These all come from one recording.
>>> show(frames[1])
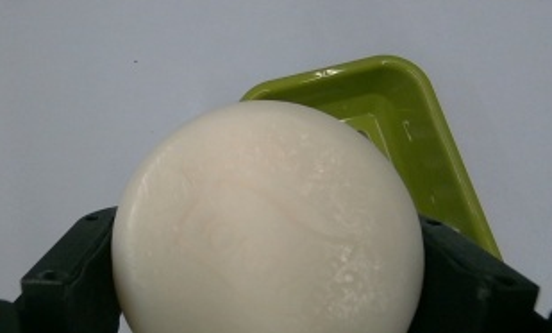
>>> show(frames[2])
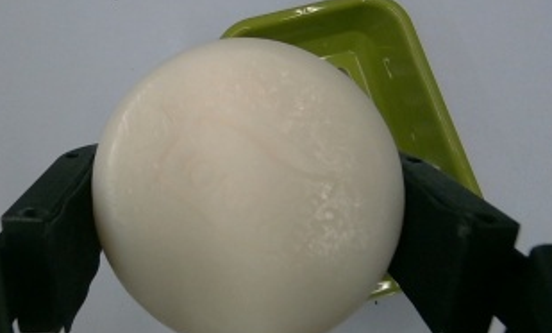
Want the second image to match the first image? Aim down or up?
Up
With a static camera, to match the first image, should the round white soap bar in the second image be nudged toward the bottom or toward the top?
Toward the bottom
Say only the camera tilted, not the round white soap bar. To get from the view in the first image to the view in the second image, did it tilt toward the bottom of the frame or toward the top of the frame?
Toward the bottom of the frame
